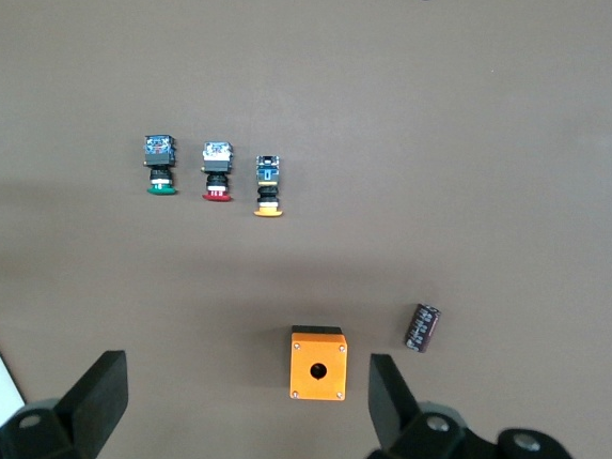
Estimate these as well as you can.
Q: teleop check: sideways distance from claw to the green button at 160,164, in metres?
A: From here, 0.145 metres to the left.
Q: Does the end effector have to travel left to line up with the orange box at 318,363? Return a boolean.
A: false
Q: In the wrist image, what vertical offset does the green button at 160,164 have from the end effector's pointing axis, in metres?
A: 0.080 metres up.
